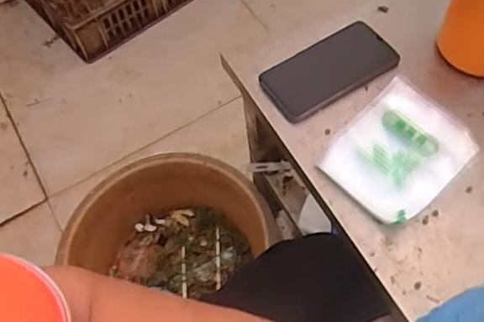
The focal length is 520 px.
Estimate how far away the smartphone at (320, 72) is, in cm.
59.2
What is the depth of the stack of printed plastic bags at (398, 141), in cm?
52.4
